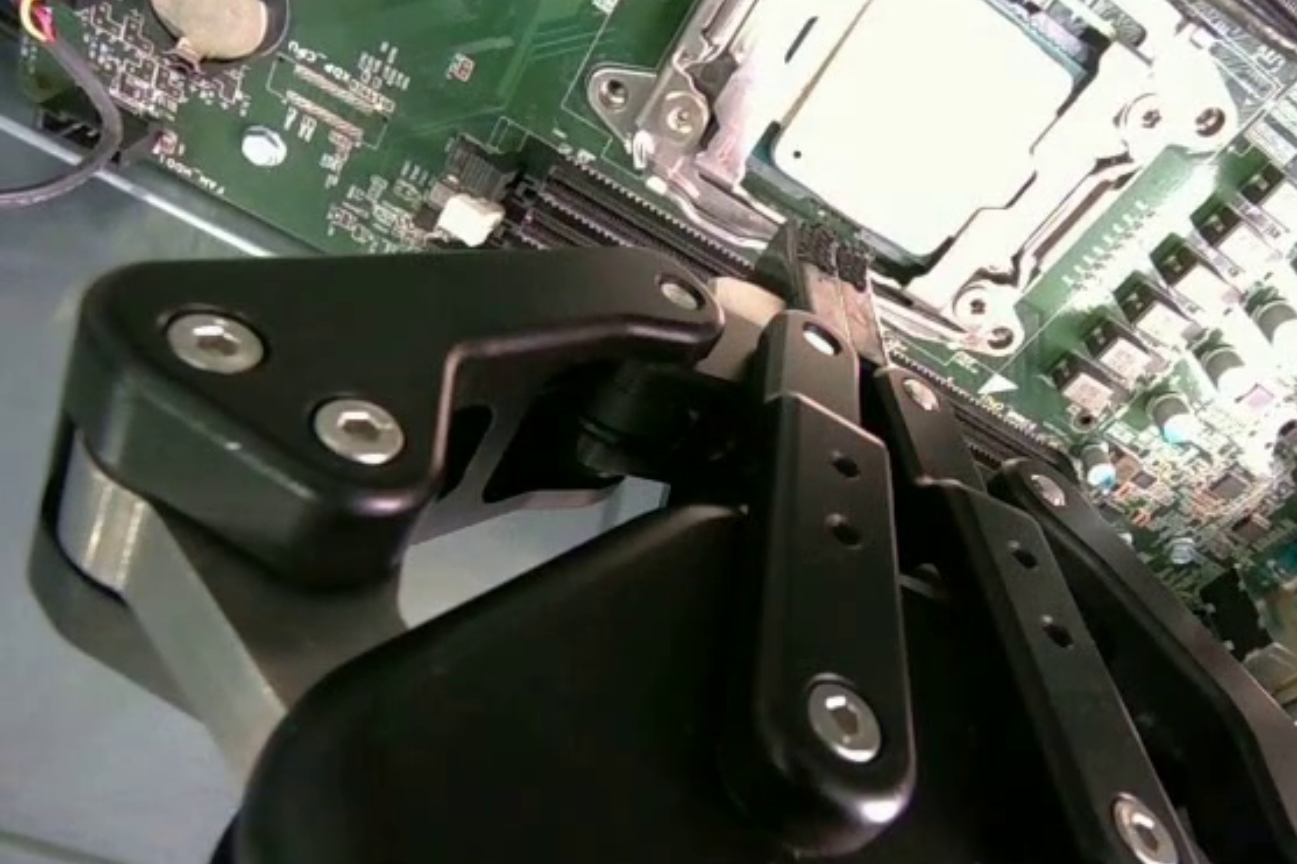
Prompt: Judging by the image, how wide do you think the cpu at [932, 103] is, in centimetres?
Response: Roughly 4.3 cm.

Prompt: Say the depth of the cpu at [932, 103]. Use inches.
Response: Roughly 6.4 in.

